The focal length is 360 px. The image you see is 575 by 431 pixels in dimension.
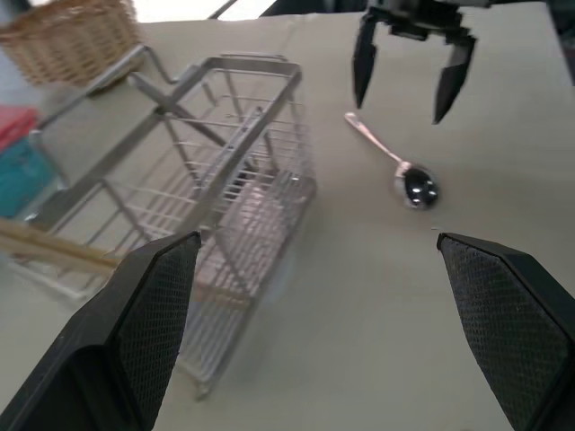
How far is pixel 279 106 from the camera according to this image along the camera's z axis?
0.24 m

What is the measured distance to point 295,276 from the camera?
0.30 m

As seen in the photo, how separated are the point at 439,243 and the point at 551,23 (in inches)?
22.64

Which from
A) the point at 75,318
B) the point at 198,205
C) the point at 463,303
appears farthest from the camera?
the point at 198,205

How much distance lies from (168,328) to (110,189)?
0.18 metres

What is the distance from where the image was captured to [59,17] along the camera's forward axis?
0.60 m

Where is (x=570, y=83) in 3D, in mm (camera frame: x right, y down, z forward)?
(324, -155, 399)

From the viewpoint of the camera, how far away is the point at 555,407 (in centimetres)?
5.9

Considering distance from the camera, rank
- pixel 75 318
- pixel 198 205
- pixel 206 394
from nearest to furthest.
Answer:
pixel 75 318, pixel 198 205, pixel 206 394

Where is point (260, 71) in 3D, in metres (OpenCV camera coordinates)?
(-0.020, -0.112, 0.269)

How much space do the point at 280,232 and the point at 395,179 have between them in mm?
122

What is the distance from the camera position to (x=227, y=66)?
27.9 cm

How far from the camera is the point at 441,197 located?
0.32 meters

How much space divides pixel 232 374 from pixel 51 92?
481 mm

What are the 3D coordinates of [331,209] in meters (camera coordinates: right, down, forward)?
(0.043, -0.008, 0.337)

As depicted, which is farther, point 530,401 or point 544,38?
point 544,38

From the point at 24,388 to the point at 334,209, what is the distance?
29.9 cm

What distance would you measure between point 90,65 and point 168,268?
59.1 centimetres

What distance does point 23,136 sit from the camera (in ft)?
1.34

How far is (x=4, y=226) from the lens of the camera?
0.566 feet

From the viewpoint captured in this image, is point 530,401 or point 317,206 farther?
point 317,206

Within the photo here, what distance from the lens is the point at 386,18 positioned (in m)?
0.28
